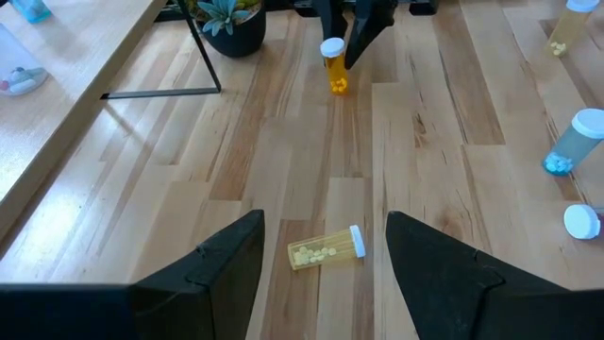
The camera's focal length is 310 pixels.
**If someone viewed this photo upside down, would the potted plant look lower than the white cap at (581, 221) to them?**
yes

**Relative to the potted plant, does the pale yellowish bottle at (313, 251) belong to the background or the foreground of the shot?**
the foreground

**If the photo is rotated 90 degrees clockwise, which ends up farther left: the white cap at (581, 221) or the yellow-orange bottle at (332, 46)?**
the white cap

**If I exchange the positions of the white cap at (581, 221) and the potted plant, which way does the white cap at (581, 221) travel in this photo, left or right?**
left

**From the camera's view, does putting your hand on the right side of the yellow-orange bottle at (332, 46) and pushing move the yellow-orange bottle at (332, 46) toward the potted plant?**
yes

**Which way should I push the yellow-orange bottle at (332, 46) to get it farther from the white cap at (581, 221): right or left, from the camera's view?**
left

